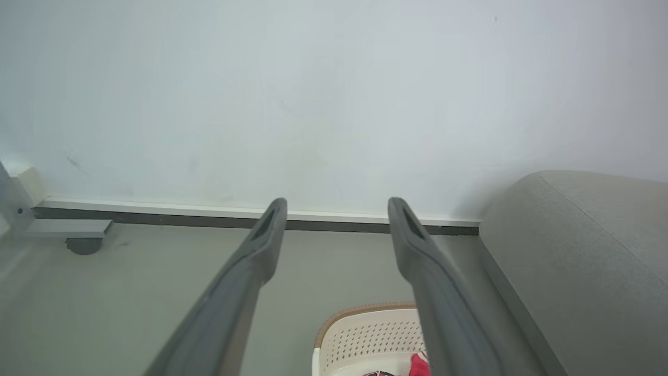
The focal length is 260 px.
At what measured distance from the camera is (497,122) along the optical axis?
61.0cm

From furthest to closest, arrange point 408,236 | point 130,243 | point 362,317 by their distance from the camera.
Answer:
point 130,243 > point 362,317 > point 408,236

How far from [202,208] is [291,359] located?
1.331ft

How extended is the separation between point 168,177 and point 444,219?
0.76 metres

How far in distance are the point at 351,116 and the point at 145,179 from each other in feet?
1.63

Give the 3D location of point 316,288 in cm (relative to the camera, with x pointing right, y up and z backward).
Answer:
(-3.7, -24.6, -59.1)

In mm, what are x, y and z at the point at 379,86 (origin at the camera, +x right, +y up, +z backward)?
(97, 199, -530)

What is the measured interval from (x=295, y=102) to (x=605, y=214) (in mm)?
625

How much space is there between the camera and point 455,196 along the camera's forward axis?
73.2 cm

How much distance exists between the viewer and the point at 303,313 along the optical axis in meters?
0.54

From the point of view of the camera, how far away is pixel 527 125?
0.62 meters

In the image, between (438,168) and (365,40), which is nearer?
(365,40)

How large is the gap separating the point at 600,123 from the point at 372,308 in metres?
0.78

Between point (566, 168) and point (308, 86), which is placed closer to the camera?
point (308, 86)

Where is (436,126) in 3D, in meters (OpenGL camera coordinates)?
(0.243, 0.131, -0.596)

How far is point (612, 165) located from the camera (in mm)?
731

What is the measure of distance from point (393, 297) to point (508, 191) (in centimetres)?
37.6

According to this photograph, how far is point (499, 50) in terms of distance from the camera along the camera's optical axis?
514 mm

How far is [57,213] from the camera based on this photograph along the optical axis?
57.7 centimetres

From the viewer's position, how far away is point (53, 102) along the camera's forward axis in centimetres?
46.7

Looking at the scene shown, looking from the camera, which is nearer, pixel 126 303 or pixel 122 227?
pixel 126 303

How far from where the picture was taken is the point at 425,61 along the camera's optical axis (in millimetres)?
511

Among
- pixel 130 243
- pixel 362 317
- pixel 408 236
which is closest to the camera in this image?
pixel 408 236
